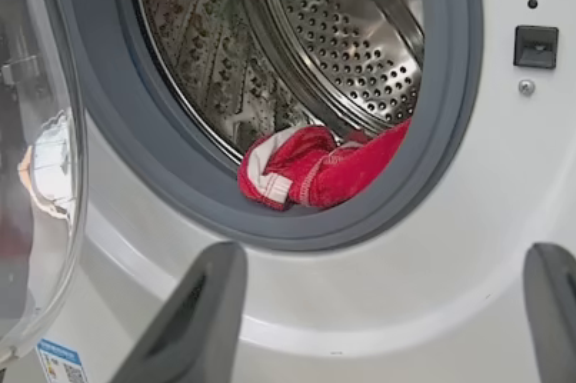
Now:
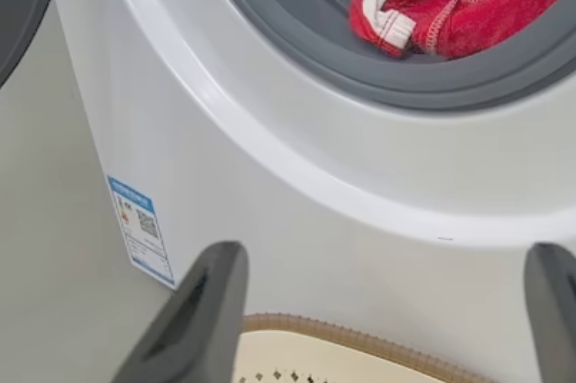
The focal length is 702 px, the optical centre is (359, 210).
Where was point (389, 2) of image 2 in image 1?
[269, 166]
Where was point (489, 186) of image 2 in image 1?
[364, 306]
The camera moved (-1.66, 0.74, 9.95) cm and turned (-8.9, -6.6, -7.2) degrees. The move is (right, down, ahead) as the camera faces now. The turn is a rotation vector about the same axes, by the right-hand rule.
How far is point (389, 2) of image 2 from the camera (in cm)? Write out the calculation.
Match in image 1: (269, 166)
Lens distortion: small
Without the rotation = (269, 166) rotated by (8.9, 6.6, 7.2) degrees = (362, 49)
Disparity in y = 49 - 2 = 47 px
Pixels from centre = 49 - 210 = -161 px
Depth = (focal length × move down - pixels from centre × move ahead) / disparity = (702 × 0.74 - (-161) × 9.95) / 47 = (519.48 - (-1601.95)) / 47 = 2121.43 / 47 = 45.1 cm
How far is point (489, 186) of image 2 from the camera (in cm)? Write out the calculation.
Match in image 1: (364, 306)
Lens distortion: small
Without the rotation = (364, 306) rotated by (8.9, 6.6, 7.2) degrees = (440, 202)
Disparity in x = 440 - 489 = -49 px
Pixels from centre = 440 - 359 = 81 px
Depth = (focal length × move right - pixels from centre × move ahead) / disparity = (702 × (-1.66) - 81 × 9.95) / (-49) = (-1165.32 - 805.95) / (-49) = -1971.27 / (-49) = 40.2 cm
